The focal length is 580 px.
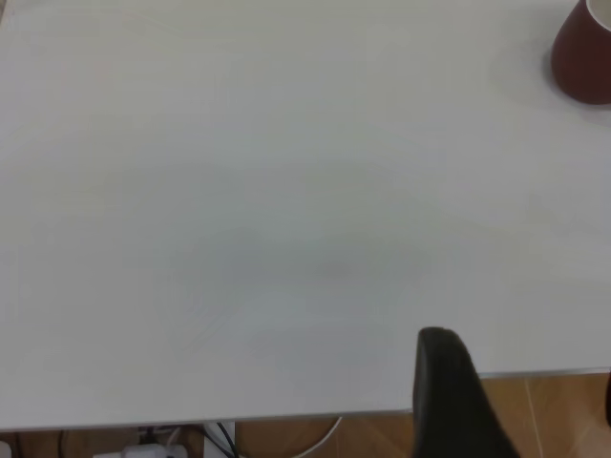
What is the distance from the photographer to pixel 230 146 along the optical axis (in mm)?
537

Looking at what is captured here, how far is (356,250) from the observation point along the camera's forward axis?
1.606ft

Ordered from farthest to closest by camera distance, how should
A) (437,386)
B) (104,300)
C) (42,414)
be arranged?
(104,300)
(42,414)
(437,386)

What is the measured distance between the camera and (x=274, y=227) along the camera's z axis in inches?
19.71

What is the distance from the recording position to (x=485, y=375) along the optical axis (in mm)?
444

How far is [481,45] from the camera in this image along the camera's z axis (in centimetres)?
58.0

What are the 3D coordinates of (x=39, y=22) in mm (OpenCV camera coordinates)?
(-280, -220, 607)

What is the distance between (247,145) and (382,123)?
0.414 feet

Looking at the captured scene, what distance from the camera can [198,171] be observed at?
526 millimetres

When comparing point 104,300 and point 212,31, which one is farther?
point 212,31

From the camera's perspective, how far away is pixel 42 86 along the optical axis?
0.571m

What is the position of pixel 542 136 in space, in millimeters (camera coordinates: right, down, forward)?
(209, -90, 534)

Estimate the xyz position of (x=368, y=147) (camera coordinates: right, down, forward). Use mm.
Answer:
(52, -81, 533)

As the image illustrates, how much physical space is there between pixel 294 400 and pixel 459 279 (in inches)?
6.45

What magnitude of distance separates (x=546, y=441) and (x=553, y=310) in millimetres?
893

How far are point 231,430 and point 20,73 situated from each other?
2.797 feet

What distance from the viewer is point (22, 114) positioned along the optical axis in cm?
55.8

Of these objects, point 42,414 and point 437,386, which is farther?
point 42,414

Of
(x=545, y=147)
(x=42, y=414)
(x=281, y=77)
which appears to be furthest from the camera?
(x=281, y=77)

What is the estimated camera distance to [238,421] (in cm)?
44.0

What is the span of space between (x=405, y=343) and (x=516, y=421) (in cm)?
124.8

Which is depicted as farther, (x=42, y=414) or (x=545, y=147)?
(x=545, y=147)

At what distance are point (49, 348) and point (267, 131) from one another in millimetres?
261
